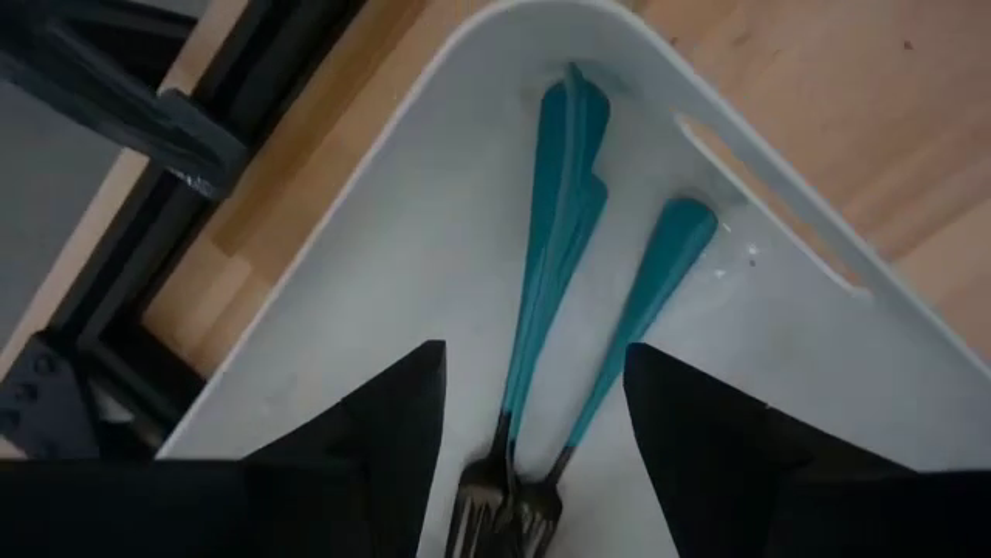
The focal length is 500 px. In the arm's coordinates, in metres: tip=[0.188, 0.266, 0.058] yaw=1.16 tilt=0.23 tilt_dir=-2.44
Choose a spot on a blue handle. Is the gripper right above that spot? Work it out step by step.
Blue handle: at (686, 223)
Going straight down, the gripper lands at: (568, 291)
Gap right in the picture ~ 0.038 m
Gap up in the picture ~ 0.024 m
Picture right, in the arm's axes = (cos(yaw), sin(yaw)) = (cos(1.16), sin(1.16)) = (0.399, 0.917)
Picture up, in the arm's axes = (-sin(yaw), cos(yaw)) = (-0.917, 0.399)
Move = gap right * picture right + gap up * picture up = 0.038 * (0.399, 0.917) + 0.024 * (-0.917, 0.399) = (-0.007, 0.044) m
New position = tip + move = (0.188, 0.266) + (-0.007, 0.044) = (0.181, 0.310) m
Distance to move = sqrt((-0.007)**2 + 0.044**2) = 0.045 m
Lined up (within 0.02 m)? 0.045 >= 0.02, so no
